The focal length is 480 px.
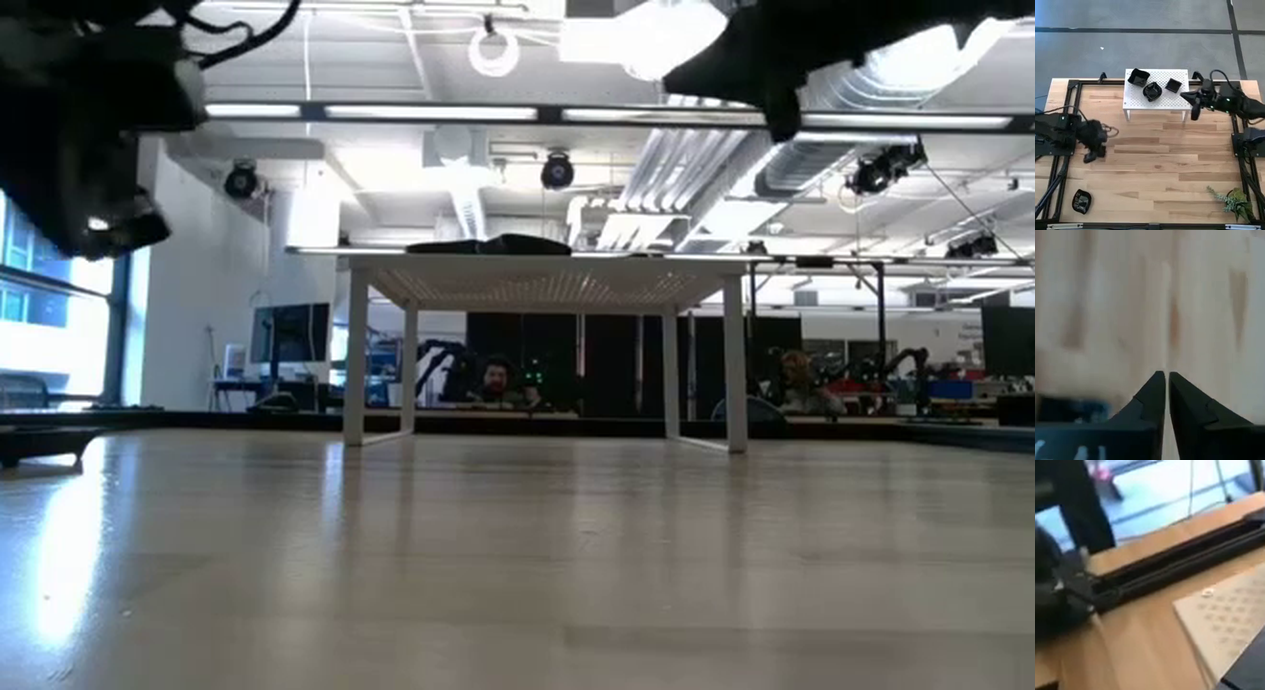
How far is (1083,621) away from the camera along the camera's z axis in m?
0.693

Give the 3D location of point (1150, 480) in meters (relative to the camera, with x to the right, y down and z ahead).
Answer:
(0.014, -0.700, 3.574)

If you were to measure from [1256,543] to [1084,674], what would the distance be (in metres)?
0.307

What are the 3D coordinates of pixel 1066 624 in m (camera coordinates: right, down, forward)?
(-0.107, 0.065, 0.689)

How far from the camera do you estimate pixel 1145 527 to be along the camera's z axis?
2945 mm

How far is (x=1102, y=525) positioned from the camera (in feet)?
3.743

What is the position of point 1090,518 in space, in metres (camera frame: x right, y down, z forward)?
(-0.127, -0.128, 1.126)

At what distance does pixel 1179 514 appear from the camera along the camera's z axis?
296.0 centimetres

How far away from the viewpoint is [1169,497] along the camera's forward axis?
321.9 cm

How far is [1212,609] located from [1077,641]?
329 mm

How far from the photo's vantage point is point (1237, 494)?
2927mm

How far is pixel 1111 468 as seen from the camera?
3.710m

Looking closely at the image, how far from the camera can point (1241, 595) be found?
37.3 cm

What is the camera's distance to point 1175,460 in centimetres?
374.2

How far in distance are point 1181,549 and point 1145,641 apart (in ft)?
0.625

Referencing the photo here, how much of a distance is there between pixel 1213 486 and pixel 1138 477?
0.744 m
